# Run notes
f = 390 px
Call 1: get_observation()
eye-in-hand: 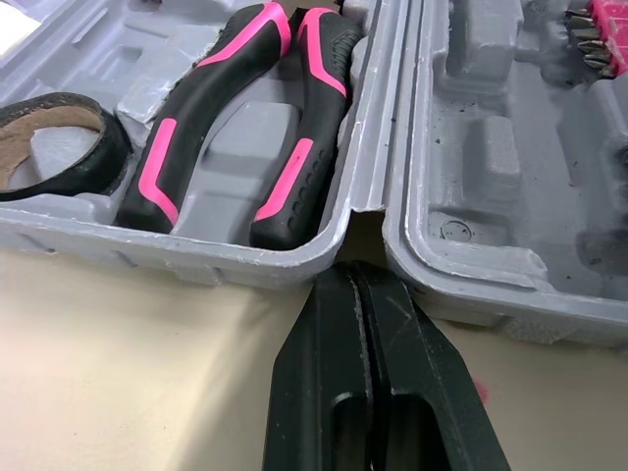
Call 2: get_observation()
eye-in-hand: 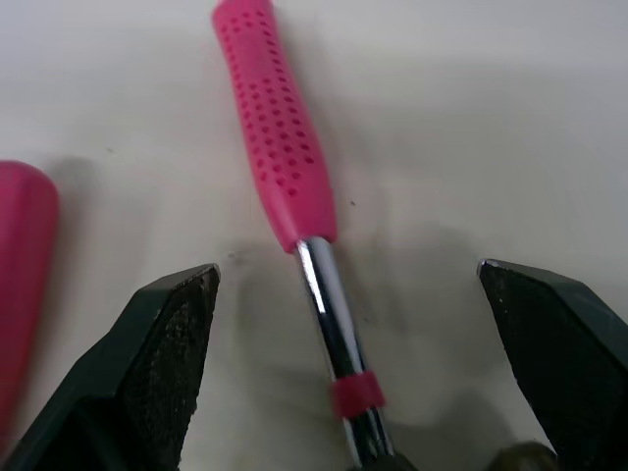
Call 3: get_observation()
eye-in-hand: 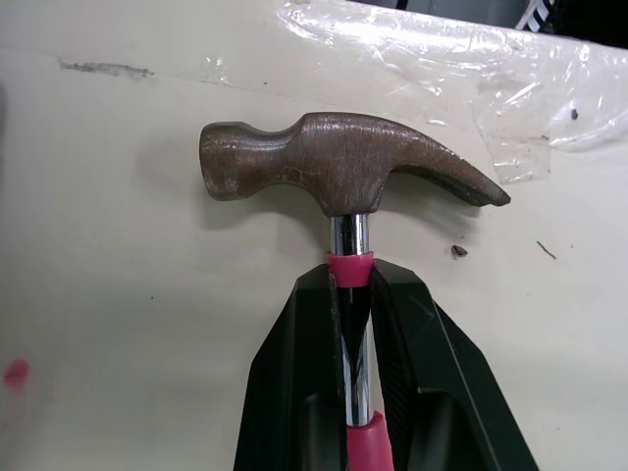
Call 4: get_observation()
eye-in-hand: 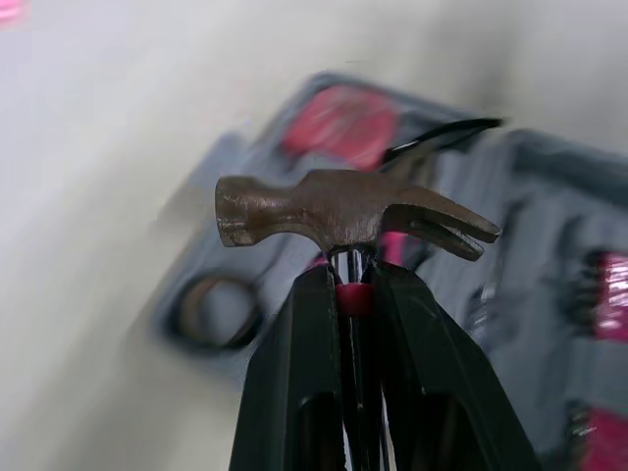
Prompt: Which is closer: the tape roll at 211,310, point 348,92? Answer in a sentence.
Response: The tape roll at 211,310 is nearer the lens.

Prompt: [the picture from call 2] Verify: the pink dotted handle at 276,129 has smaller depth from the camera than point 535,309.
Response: No

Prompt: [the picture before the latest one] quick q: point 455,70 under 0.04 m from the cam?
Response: No

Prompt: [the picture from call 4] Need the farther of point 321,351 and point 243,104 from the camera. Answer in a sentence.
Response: I'd go with point 243,104.

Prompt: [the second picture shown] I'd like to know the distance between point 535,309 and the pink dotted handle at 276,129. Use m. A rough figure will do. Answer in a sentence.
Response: The distance is about 0.08 m.

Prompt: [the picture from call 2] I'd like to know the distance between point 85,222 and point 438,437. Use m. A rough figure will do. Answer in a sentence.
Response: That's roughly 0.12 m.

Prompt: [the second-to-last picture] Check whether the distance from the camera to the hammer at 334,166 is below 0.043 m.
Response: No

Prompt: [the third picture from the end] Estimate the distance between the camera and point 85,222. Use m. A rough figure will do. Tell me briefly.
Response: Looks like 0.12 m.

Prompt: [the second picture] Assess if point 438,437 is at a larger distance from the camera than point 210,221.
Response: No

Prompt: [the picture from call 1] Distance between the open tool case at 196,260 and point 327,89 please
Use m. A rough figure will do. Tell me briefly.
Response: Looks like 0.06 m.

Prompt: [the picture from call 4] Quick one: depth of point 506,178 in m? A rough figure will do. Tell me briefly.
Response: Estimated at 0.22 m.

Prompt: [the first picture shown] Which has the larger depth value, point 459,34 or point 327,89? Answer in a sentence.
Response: Point 459,34 is deeper.

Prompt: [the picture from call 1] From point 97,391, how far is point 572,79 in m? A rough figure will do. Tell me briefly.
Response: Best guess: 0.16 m.

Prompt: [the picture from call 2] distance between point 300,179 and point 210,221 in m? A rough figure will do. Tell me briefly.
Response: About 0.03 m apart.

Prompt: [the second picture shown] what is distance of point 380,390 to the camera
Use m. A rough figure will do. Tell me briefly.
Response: Depth: 0.09 m.

